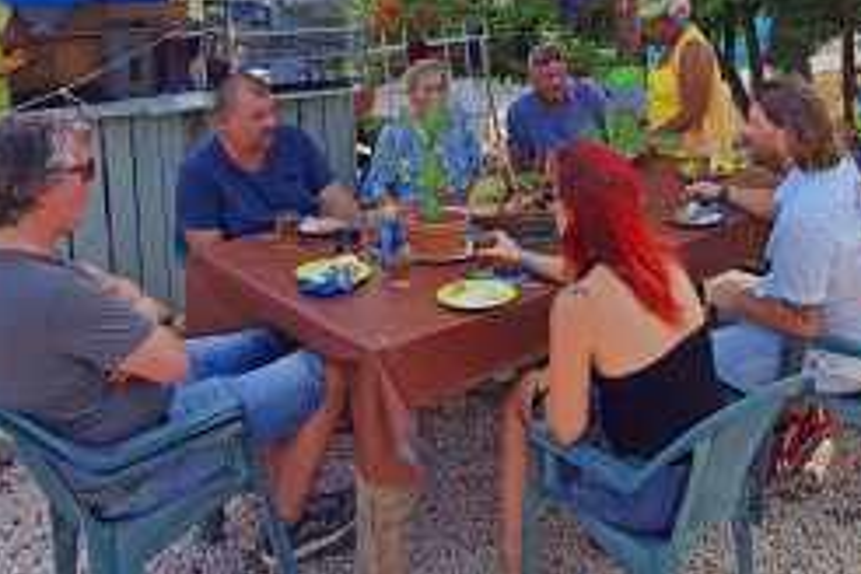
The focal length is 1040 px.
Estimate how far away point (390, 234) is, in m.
3.182
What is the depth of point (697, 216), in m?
3.541
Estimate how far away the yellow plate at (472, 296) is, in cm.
283.0
